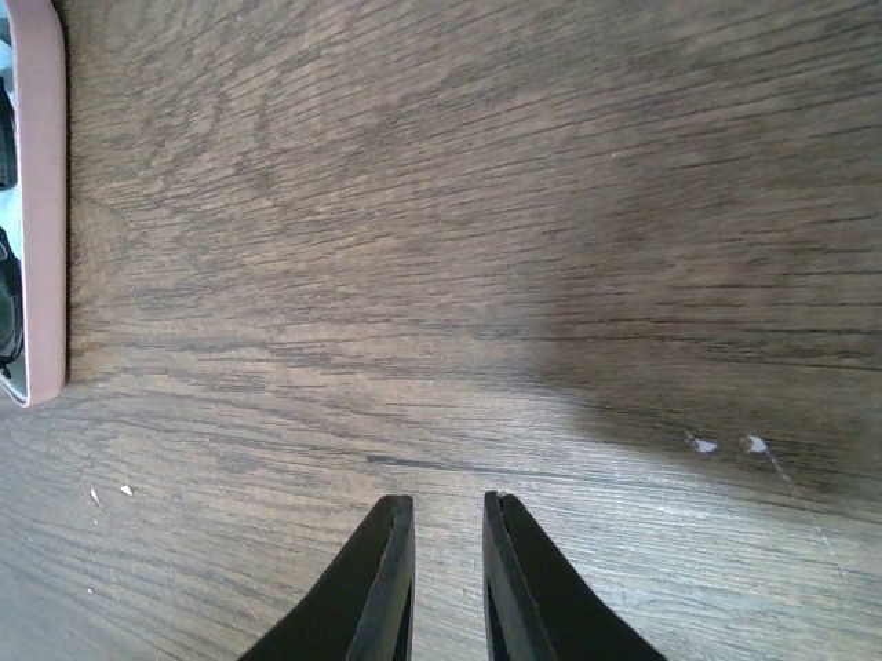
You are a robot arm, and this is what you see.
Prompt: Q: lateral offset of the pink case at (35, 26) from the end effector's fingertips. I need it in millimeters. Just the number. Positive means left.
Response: 122

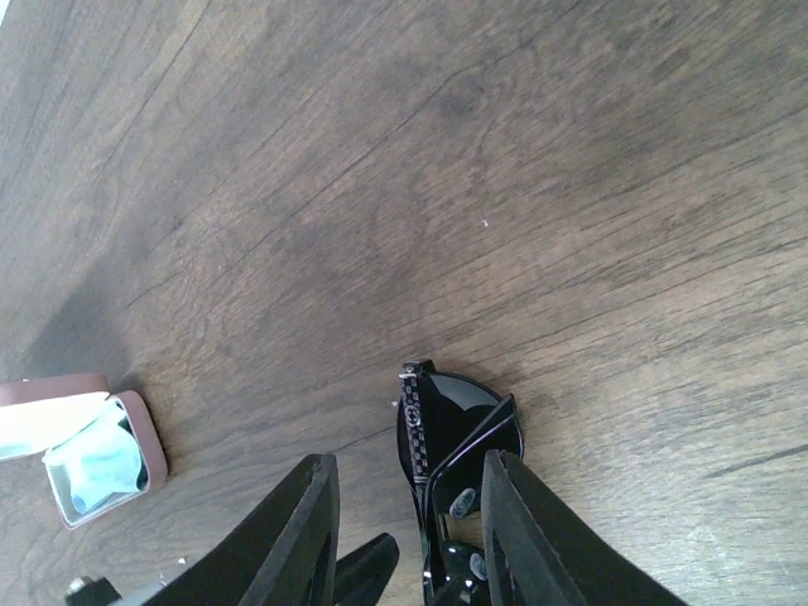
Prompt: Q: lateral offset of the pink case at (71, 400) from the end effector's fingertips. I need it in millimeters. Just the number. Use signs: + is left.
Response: 215

